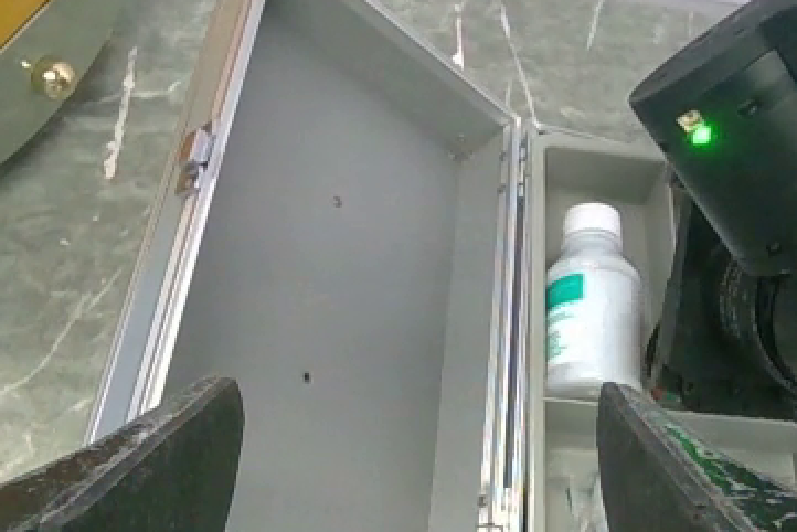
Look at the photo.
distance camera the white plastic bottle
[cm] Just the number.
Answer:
41.0
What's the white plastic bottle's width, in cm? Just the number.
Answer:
4.6
